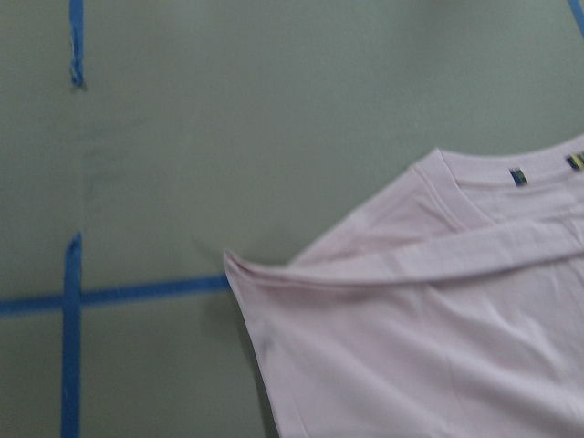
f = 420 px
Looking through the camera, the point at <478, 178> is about 11 inches away.
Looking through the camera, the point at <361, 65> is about 12 inches away.
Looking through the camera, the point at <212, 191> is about 10 inches away.
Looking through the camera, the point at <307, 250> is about 10 inches away.
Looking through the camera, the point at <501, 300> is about 10 inches away.
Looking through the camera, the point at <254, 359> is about 9 inches away.
